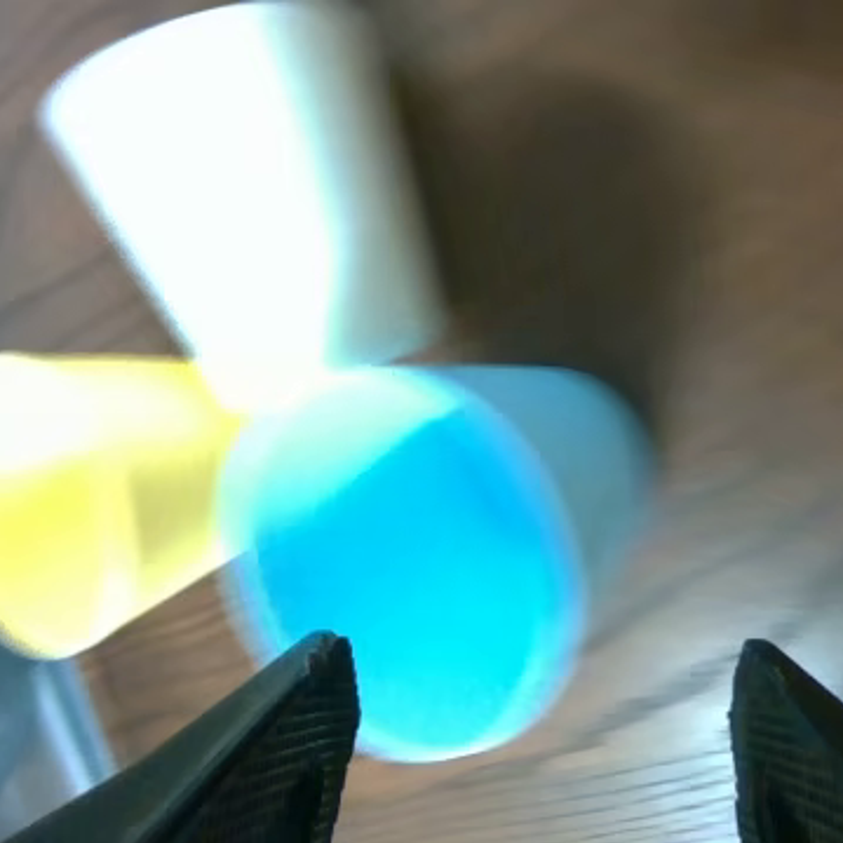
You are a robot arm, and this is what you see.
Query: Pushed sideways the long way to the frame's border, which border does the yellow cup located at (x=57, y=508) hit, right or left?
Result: right
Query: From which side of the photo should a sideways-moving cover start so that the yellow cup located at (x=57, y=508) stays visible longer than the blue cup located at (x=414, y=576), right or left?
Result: right
